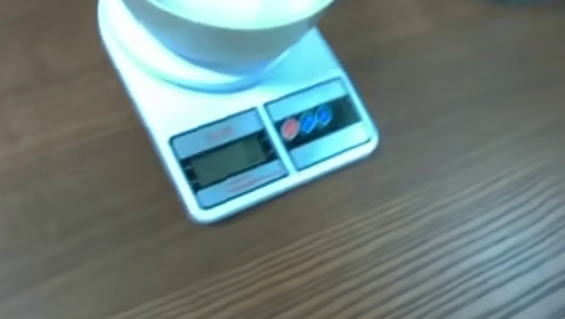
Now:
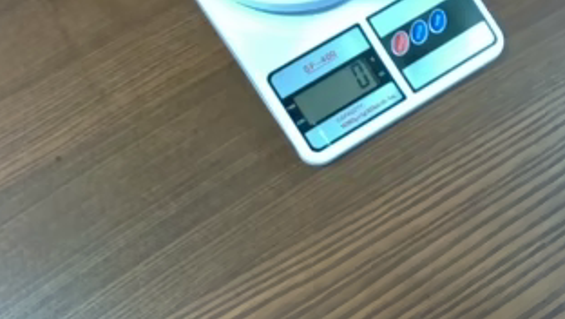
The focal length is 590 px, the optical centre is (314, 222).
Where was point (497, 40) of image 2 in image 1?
[372, 139]
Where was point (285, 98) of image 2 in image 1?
[182, 160]
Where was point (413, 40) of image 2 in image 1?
[302, 128]
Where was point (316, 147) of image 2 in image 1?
[204, 206]
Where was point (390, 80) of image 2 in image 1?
[277, 158]
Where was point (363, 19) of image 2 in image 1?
[260, 104]
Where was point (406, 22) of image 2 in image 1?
[297, 112]
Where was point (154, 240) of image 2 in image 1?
[39, 272]
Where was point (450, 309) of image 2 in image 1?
out of view
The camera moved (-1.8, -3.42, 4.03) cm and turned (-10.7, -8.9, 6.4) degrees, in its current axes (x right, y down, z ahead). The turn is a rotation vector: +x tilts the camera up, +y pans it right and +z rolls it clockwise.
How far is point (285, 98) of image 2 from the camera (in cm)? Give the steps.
Same point in image 1: (182, 160)
Lens distortion: small
Corrected for the turn = (182, 160) rotated by (10.7, 8.9, -6.4) degrees = (261, 58)
Disparity in y = 58 - 98 = -40 px
Pixels from centre = 58 - 222 = -164 px
Depth = (focal length × move down - pixels from centre × move ahead) / disparity = (590 × (-3.42) - (-164) × 4.03) / (-40) = (-2017.8 - (-660.92)) / (-40) = -1356.88 / (-40) = 33.9 cm
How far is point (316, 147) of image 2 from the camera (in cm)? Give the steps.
Same point in image 1: (204, 206)
Lens distortion: small
Corrected for the turn = (204, 206) rotated by (10.7, 8.9, -6.4) degrees = (288, 103)
Disparity in y = 103 - 147 = -44 px
Pixels from centre = 103 - 222 = -119 px
Depth = (focal length × move down - pixels from centre × move ahead) / disparity = (590 × (-3.42) - (-119) × 4.03) / (-44) = (-2017.8 - (-479.57)) / (-44) = -1538.23 / (-44) = 35.0 cm
